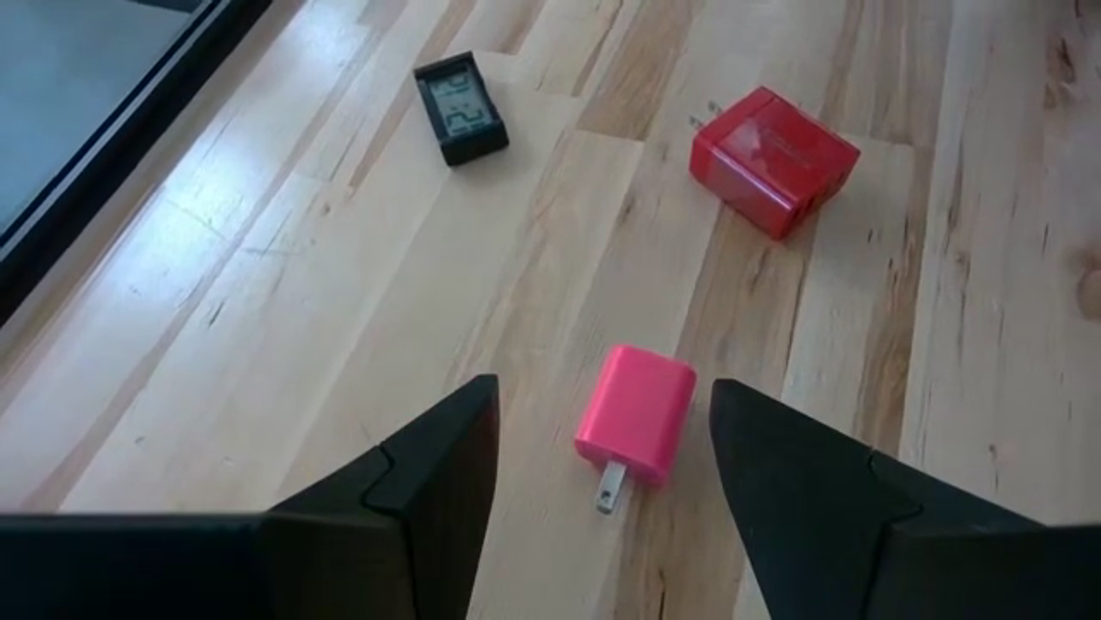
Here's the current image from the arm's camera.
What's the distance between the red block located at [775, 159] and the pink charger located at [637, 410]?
5 inches.
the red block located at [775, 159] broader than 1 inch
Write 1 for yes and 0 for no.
1
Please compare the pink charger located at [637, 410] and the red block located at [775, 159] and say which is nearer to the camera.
The pink charger.
